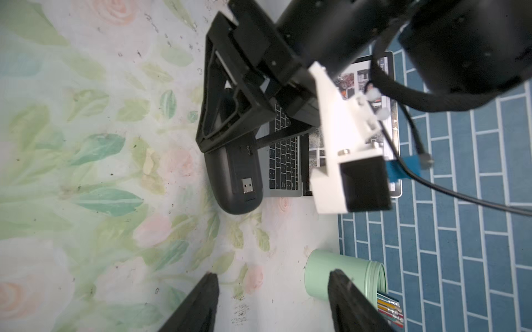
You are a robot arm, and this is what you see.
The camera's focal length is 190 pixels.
With 520 mm more along my pointing direction, would I still be short of the laptop at (278, 156)? True or false?
False.
Looking at the gripper, is the laptop at (278, 156) off to its left or its right?
right
